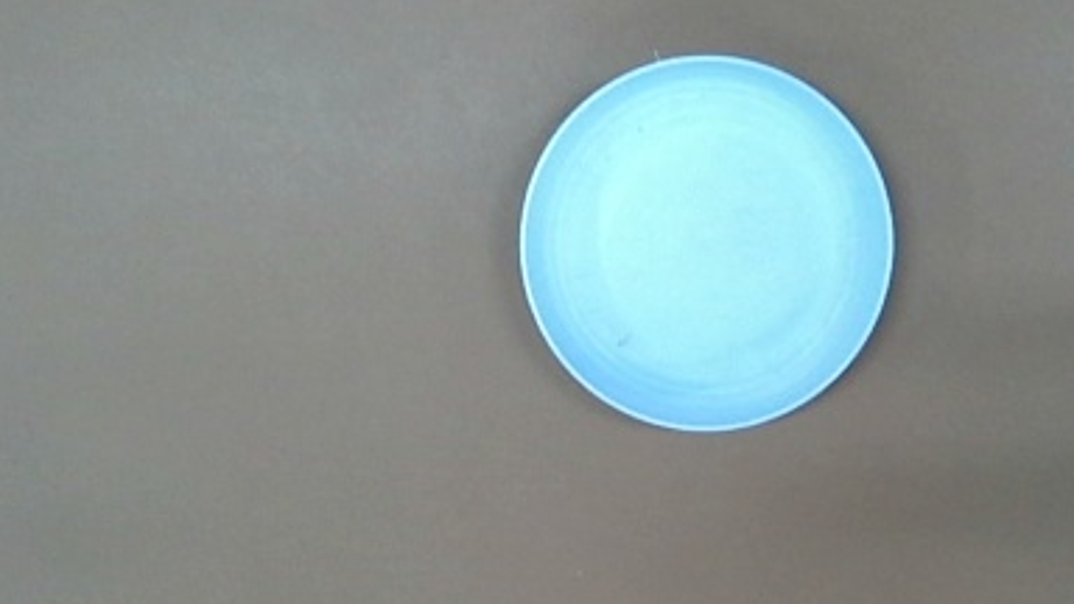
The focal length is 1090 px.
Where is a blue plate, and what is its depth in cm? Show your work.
Location: (709, 244)
Endpoints: (521, 244), (896, 244)
Span in the image = 896 - 521 = 375 px
True span ~ 20.2 cm
Depth = focal length * true span / span in the image = 1090 * 20.2 / 375 = 58.7 cm
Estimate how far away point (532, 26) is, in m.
0.585
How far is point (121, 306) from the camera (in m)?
0.625
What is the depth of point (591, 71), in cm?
58.8
